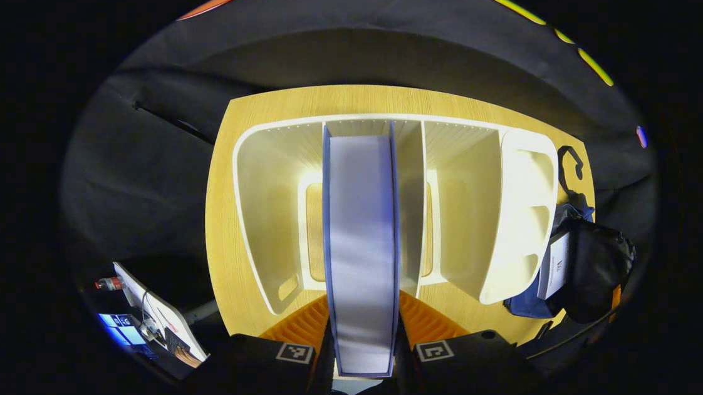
In this picture, how far from the camera is the blue-edged book seen at x=362, y=251? approx. 10.4cm
How far from the camera would you say the white bookshelf seen at x=267, y=189 is? approx. 20.6cm
What distance separates pixel x=423, y=143 from the camera? approx. 15.1cm
Tell me the distance from the viewpoint to pixel x=237, y=155. approx. 14.8cm
